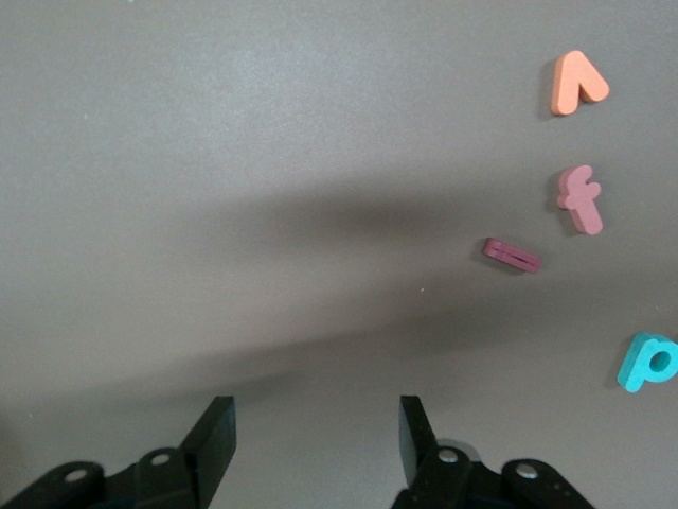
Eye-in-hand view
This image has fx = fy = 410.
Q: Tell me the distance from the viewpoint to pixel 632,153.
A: 0.190 m
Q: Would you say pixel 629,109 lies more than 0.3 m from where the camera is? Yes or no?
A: No
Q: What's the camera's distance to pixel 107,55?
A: 0.174 m
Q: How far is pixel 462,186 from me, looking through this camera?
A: 0.192 m
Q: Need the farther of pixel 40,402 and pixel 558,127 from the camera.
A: Pixel 40,402
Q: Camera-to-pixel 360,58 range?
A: 0.177 m
